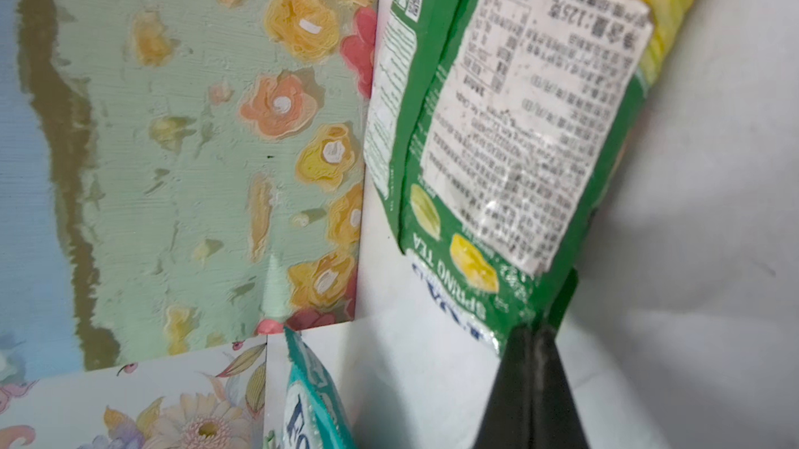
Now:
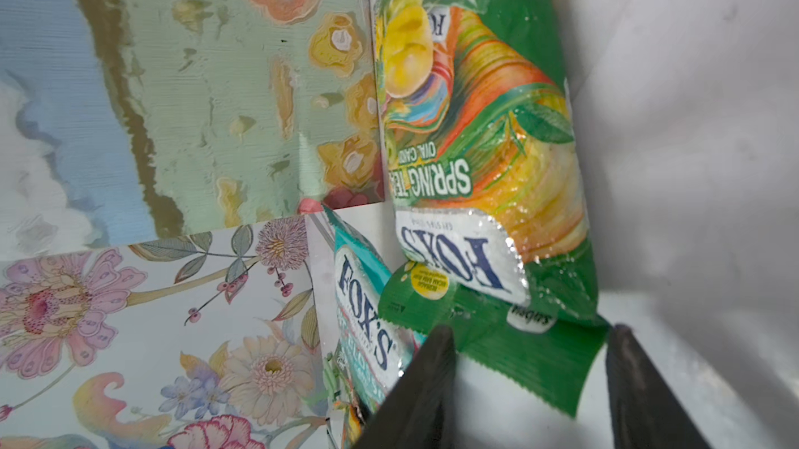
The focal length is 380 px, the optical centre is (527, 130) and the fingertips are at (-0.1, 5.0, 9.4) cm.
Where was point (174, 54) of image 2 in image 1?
[143, 175]
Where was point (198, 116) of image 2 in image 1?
[158, 241]
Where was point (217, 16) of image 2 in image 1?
[200, 133]
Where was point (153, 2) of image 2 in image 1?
[129, 121]
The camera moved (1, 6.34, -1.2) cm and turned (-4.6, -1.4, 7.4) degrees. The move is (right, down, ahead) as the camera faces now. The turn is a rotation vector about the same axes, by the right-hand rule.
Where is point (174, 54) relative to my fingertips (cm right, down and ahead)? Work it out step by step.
In image 1: (143, 175)
Lens distortion: small
Without the rotation = (143, 175) rotated by (4.6, 1.4, -7.4) degrees = (172, 190)
Shift in y = 190 − 54 = 136 px
Pixels from centre = 190 − 130 = 60 px
Depth = (focal length × move down − pixels from centre × move ahead) / shift = (380 × 6.34 − 60 × (-1.2)) / 136 = (2409.2 − (-72)) / 136 = 2481.2 / 136 = 18.2 cm
Right of the camera ≈ -16.9 cm
Down from the camera ≈ -3.4 cm
From the fingertips = (right, down, depth) − fingertips = (-16.9, -3.4, 18.2) − (-0.1, 5.0, 9.4) = (-16.8, -8.4, 8.8) cm
Is that point where the fingertips would close? no
